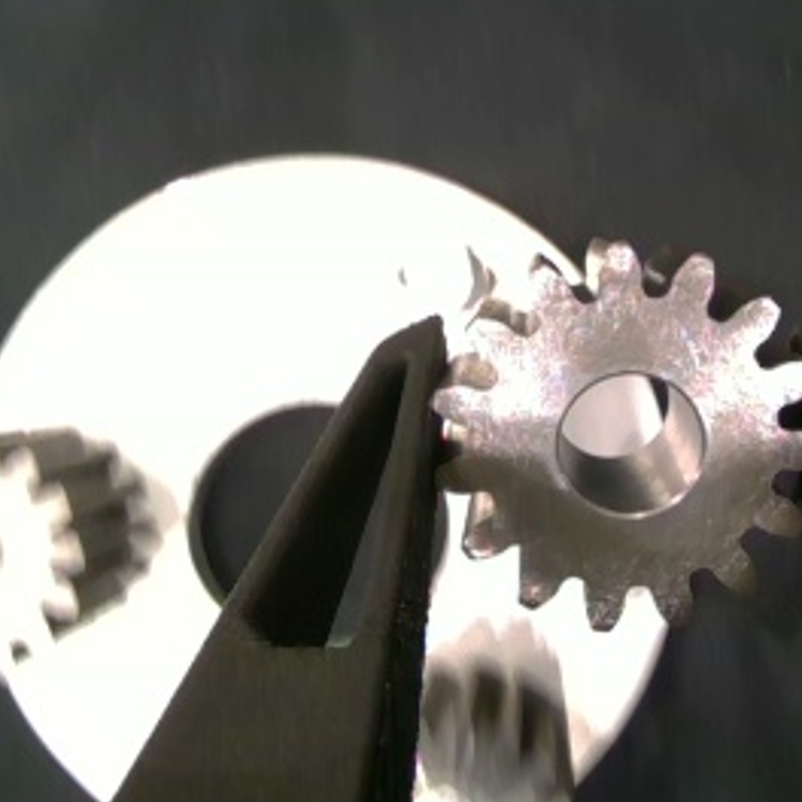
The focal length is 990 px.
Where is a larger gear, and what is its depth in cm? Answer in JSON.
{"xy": [624, 508], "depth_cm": 10.7}
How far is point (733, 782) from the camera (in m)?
0.20
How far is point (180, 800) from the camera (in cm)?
6.6
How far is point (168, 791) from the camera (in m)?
0.07
